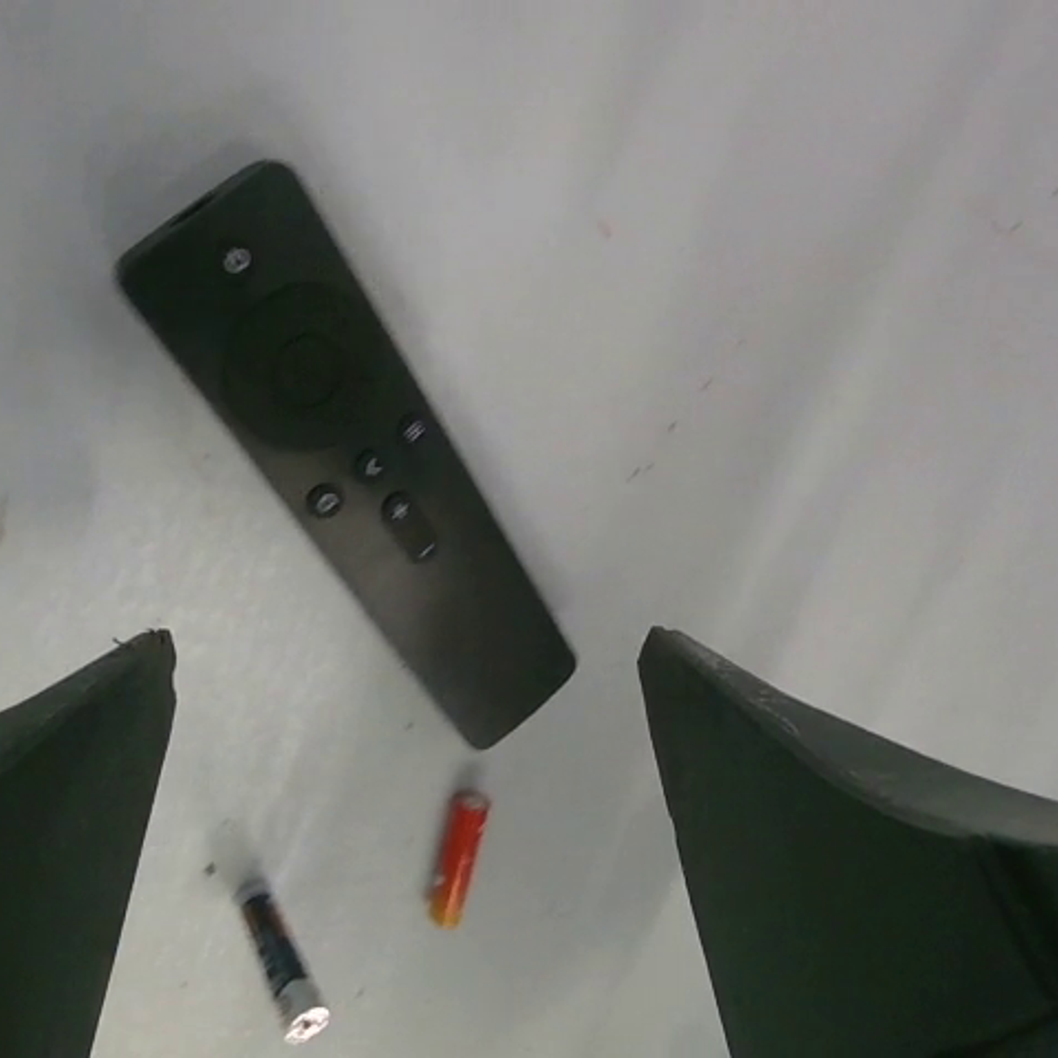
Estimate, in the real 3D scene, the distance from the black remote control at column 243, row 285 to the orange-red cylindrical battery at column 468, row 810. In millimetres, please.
157 millimetres
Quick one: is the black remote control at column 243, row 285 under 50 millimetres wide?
yes
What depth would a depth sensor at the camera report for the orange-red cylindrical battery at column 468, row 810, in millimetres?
243 millimetres
